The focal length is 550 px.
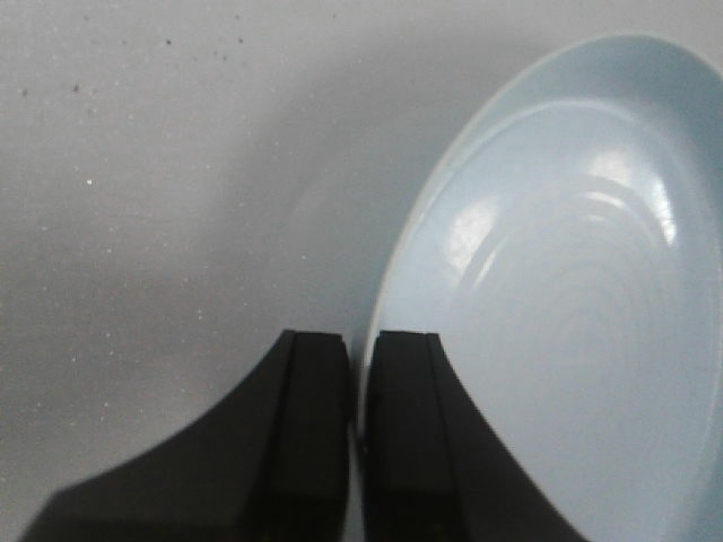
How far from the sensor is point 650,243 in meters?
0.187

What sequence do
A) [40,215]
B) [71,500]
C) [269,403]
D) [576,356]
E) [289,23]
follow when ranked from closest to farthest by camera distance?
[71,500] < [269,403] < [40,215] < [289,23] < [576,356]

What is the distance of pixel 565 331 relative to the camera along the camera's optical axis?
174 mm

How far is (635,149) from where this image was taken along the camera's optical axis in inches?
7.08

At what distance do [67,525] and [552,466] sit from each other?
0.155 m

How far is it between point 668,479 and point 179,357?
0.175 metres

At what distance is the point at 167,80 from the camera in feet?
0.470

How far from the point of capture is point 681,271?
0.638 feet

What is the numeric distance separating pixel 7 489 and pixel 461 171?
13.9 cm

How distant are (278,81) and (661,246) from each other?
137 millimetres

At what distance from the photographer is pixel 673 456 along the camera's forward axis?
200 millimetres

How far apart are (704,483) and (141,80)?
9.10 inches

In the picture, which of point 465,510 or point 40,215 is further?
point 40,215

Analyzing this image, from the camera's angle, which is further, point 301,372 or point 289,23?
point 289,23

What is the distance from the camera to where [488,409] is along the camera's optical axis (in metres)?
0.165

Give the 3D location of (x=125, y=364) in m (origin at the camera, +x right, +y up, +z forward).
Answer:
(-0.060, -0.030, 0.141)

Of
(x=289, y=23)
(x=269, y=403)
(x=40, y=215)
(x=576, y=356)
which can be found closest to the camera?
(x=269, y=403)

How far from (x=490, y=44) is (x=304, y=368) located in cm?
12.9

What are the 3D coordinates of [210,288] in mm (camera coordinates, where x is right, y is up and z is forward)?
(-41, -11, 149)

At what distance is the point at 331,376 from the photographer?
98 mm

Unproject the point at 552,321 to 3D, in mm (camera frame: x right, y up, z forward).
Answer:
(59, -23, 171)

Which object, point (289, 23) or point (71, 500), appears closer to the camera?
point (71, 500)

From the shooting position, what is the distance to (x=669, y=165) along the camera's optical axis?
0.186 meters
